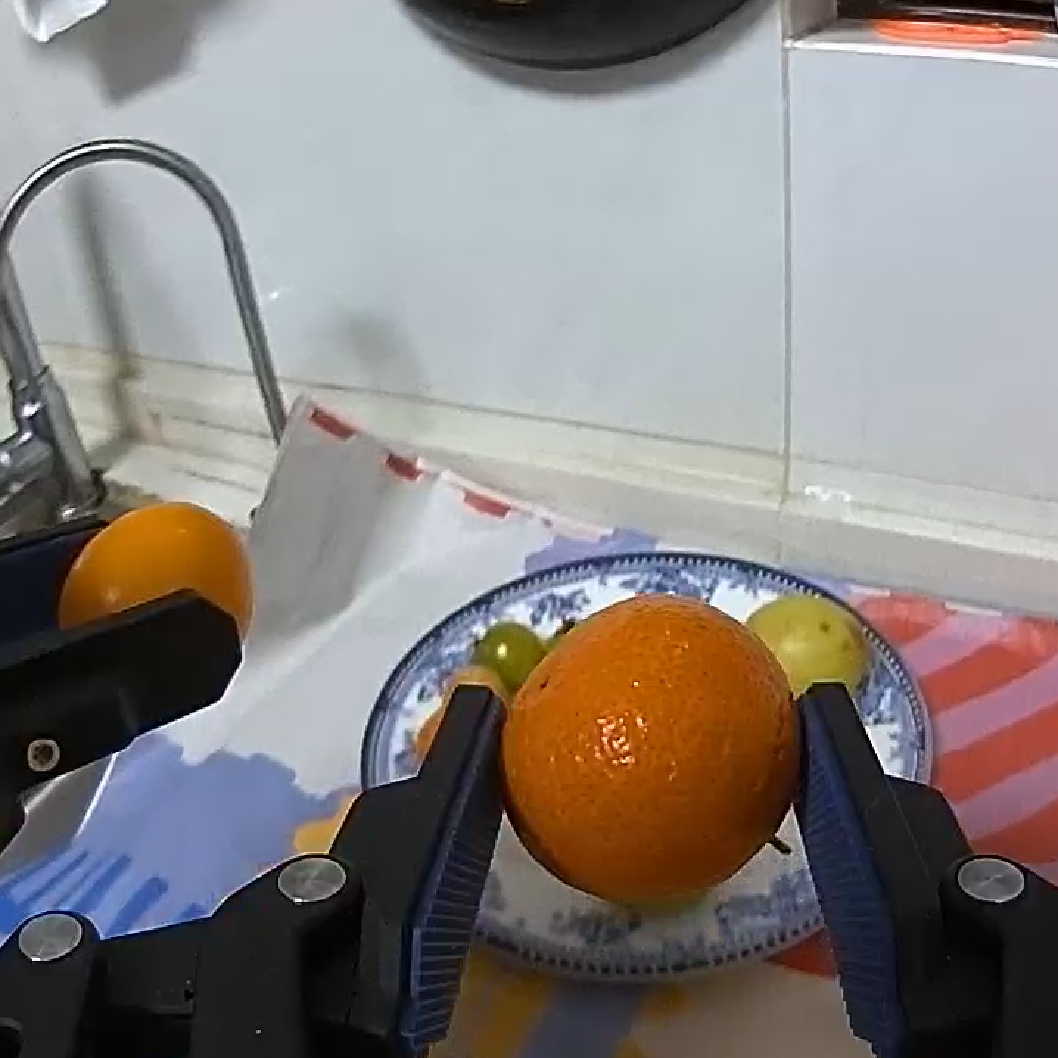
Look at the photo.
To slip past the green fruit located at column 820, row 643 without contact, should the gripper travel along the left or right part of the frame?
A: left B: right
A

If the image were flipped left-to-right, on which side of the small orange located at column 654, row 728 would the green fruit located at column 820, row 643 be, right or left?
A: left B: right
A

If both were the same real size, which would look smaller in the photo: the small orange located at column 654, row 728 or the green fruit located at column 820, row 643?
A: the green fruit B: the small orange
A

